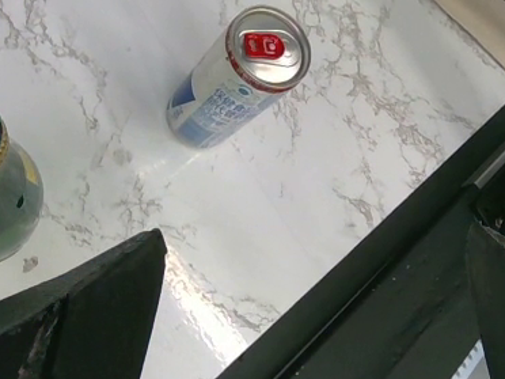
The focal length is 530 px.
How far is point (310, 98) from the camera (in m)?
0.476
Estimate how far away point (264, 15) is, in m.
0.309
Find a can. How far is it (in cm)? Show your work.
Position in the image: (240, 76)
Edges: (208, 51), (265, 109)
Span in the image = sqrt((265 - 208)**2 + (109 - 51)**2) = 81 px
Physical span ~ 4.8 cm
Distance from the camera = focal length * physical span / span in the image = 530 * 4.8 / 81 = 31.4 cm
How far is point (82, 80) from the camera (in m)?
0.377
